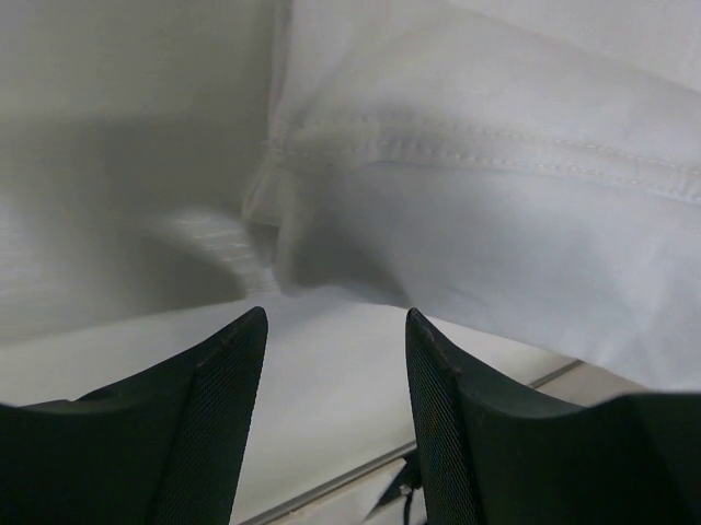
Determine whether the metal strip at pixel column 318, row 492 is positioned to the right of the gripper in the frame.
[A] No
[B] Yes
[A]

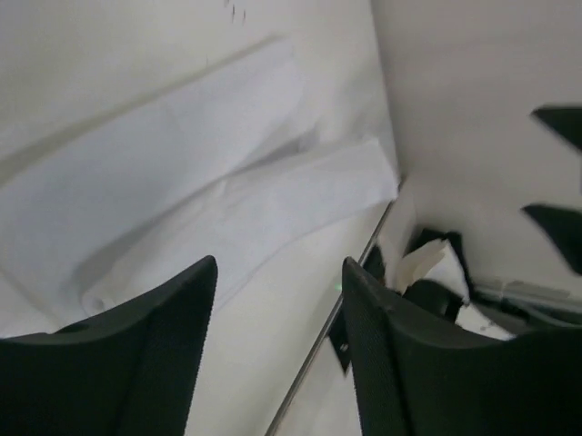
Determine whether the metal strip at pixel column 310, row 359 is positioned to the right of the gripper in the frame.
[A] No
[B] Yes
[B]

